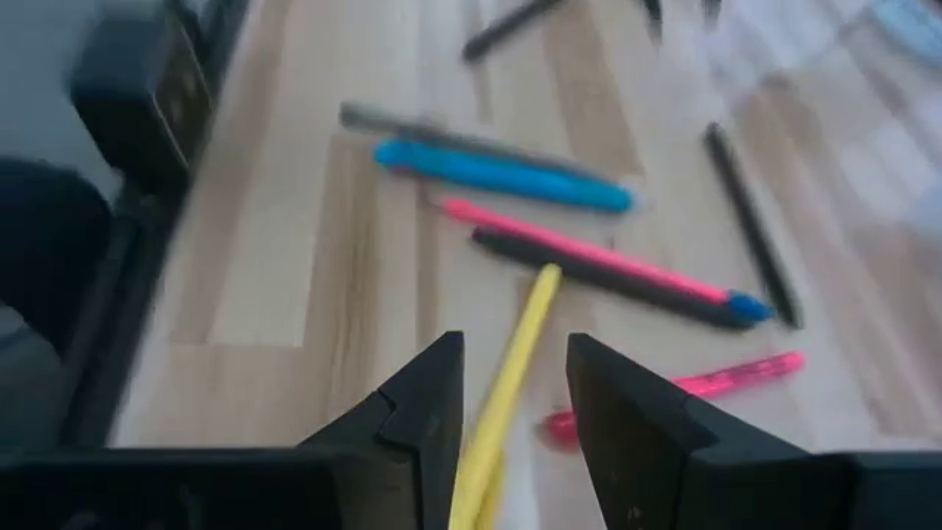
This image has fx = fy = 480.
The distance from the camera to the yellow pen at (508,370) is 0.190 m.
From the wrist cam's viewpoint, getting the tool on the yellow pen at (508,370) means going down.
